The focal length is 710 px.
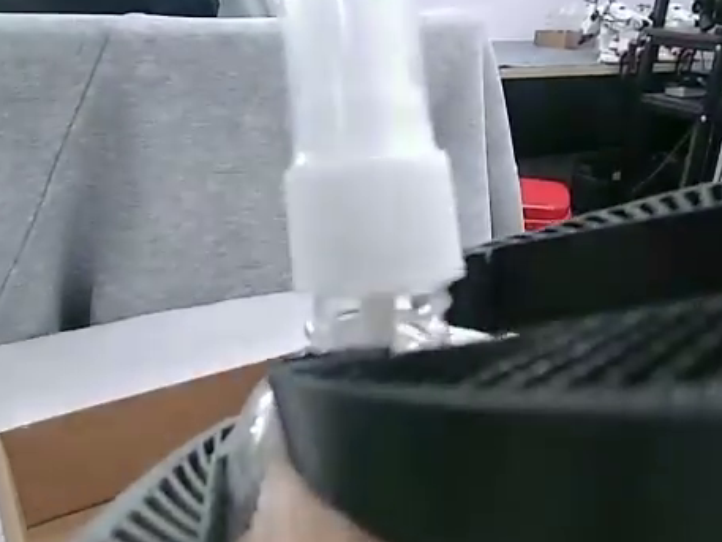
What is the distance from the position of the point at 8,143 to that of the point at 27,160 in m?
0.013

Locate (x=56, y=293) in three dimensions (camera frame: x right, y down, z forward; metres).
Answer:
(-0.191, 0.014, 0.443)

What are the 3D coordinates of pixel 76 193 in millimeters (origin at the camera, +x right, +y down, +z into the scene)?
(-167, -45, 417)

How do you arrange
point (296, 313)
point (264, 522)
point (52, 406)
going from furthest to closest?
point (296, 313) → point (52, 406) → point (264, 522)

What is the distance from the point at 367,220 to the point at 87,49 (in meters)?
0.341

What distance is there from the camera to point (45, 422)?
0.938ft

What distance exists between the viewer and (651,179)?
2266mm

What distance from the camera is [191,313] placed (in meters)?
0.481

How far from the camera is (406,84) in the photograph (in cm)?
9.6

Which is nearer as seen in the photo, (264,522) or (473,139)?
(264,522)

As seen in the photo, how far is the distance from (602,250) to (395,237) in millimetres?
32

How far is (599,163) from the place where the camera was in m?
2.323

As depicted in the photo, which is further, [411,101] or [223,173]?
[223,173]

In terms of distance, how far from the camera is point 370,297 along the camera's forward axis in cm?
9.7

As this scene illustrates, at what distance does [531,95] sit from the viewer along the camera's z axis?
84.76 inches

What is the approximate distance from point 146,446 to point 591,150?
223.1 cm

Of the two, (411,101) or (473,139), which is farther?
(473,139)

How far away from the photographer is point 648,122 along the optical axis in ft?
7.181

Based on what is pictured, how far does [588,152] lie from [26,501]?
2.262 metres

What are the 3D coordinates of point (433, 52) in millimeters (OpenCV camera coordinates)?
(50, -151, 498)

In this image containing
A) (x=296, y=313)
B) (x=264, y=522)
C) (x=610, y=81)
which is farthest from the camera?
(x=610, y=81)

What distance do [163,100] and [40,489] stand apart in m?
0.222

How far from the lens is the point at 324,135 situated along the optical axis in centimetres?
9.7
